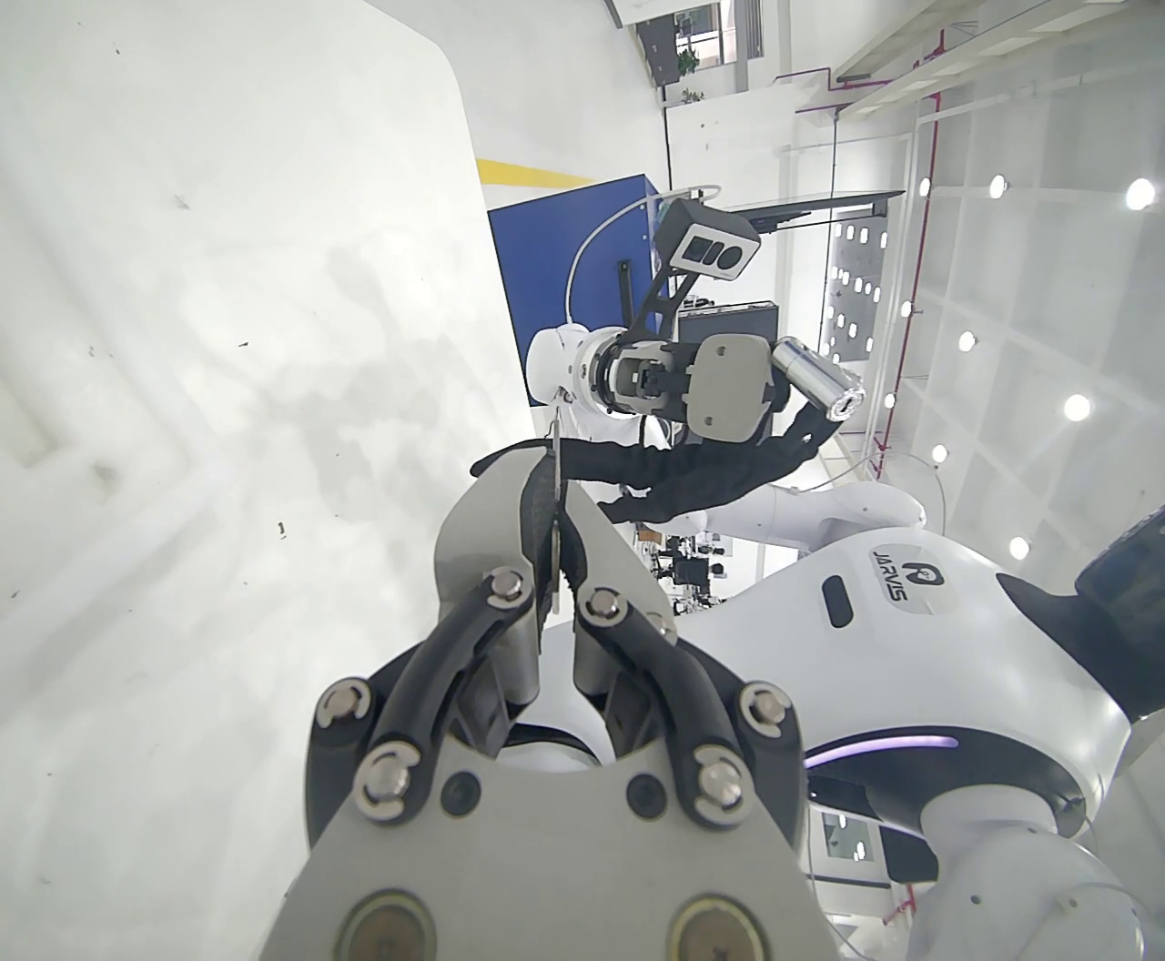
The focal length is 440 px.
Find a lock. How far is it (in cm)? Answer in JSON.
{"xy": [818, 385], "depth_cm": 21.7}
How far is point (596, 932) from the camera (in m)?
0.04
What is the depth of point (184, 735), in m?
0.23
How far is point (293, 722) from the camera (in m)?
0.30
